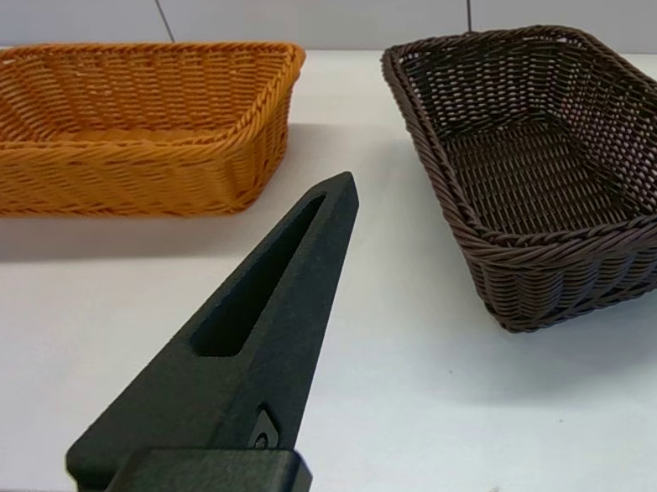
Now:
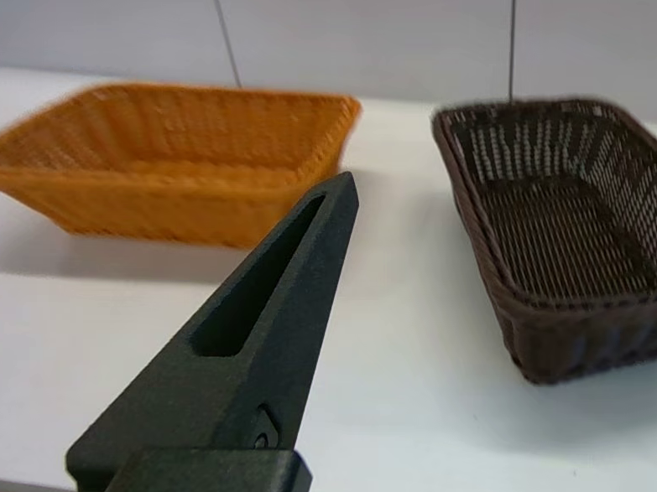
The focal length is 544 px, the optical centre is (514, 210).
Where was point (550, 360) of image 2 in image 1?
[527, 304]
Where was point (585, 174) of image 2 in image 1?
[553, 108]
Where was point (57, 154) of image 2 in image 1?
out of view
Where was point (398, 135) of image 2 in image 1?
[349, 85]
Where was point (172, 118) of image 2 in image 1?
[95, 81]
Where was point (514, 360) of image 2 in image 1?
[488, 308]
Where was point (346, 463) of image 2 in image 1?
[313, 433]
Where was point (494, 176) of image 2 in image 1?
[455, 116]
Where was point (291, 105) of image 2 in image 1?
[226, 56]
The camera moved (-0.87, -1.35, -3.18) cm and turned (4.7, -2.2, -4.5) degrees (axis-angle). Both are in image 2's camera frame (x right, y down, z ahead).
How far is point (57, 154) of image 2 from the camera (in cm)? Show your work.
Same point in image 1: out of view, so can't triangulate
Estimated depth: about 51.6 cm
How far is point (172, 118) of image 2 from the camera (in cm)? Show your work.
Same point in image 1: (95, 81)
Lens distortion: small
With the camera's turn undone = (95, 81) rotated by (-4.7, 2.2, 4.5) degrees = (143, 100)
Disparity in x = 143 - 172 = -29 px
Pixels from centre = 143 - 514 = -371 px
Depth = (focal length * move right - pixels from centre * move ahead) / disparity = (544 * (-0.87) - (-371) * (-3.18)) / (-29) = (-473.28 - 1179.78) / (-29) = -1653.06 / (-29) = 57.0 cm
